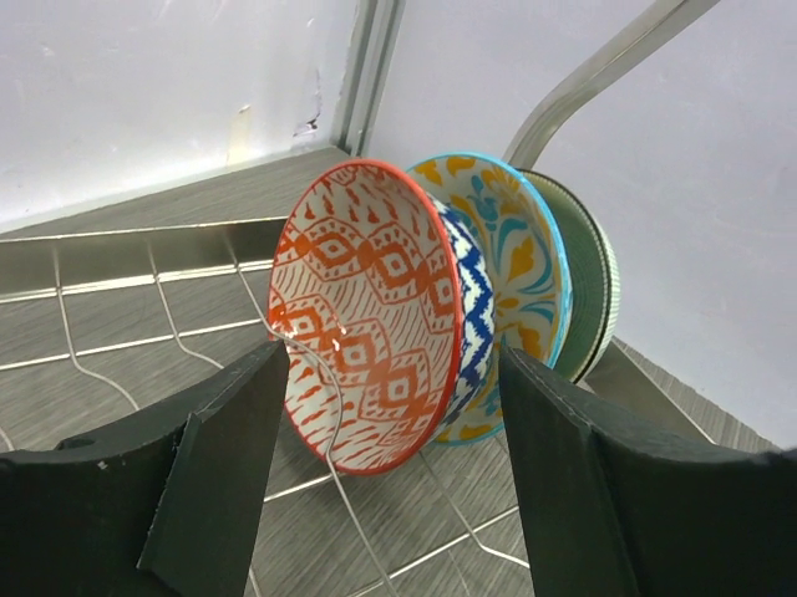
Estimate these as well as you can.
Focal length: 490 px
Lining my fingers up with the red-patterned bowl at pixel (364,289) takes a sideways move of 1.5 cm left.
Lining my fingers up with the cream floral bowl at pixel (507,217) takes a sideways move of 5.0 cm right.
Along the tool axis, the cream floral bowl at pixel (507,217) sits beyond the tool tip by 8.5 cm.
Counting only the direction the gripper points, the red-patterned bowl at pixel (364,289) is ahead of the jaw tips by 6.9 cm.
